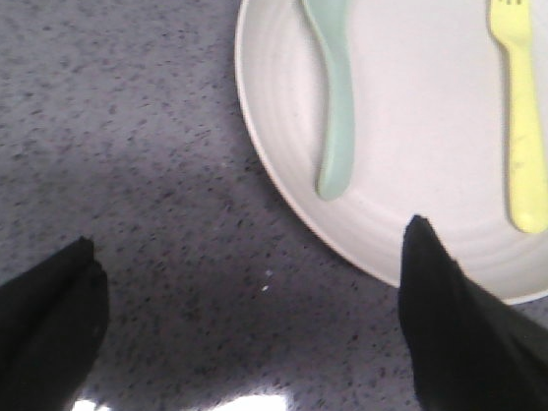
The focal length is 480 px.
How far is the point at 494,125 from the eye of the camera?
0.27m

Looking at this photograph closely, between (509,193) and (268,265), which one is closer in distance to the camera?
(268,265)

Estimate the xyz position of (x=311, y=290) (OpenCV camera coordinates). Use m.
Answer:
(0.017, 0.039, 0.228)

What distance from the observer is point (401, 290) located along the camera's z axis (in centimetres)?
11.1

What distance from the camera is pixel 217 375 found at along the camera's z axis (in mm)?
211

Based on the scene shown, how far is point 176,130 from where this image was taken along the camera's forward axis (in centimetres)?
23.1

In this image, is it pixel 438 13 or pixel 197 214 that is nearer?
pixel 197 214

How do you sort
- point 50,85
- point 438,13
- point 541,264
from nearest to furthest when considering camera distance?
1. point 50,85
2. point 541,264
3. point 438,13

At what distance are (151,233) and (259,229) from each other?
0.163ft

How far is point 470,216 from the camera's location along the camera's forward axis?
25.6cm

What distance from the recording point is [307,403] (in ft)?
0.71

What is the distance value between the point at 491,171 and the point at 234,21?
0.528 ft

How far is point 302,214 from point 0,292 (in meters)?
0.14

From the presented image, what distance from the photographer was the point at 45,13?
22.9 cm

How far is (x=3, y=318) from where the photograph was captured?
72mm

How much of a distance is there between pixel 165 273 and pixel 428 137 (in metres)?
0.15

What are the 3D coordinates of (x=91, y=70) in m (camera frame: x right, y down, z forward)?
(-0.088, -0.065, 0.228)

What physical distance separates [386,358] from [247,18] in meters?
0.17

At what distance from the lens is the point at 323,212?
22.5 centimetres

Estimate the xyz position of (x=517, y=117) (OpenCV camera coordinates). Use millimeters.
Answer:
(132, -48, 263)

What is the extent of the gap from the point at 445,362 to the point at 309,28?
0.20 m

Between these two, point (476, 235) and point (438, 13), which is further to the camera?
point (438, 13)

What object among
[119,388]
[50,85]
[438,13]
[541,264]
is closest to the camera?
[119,388]
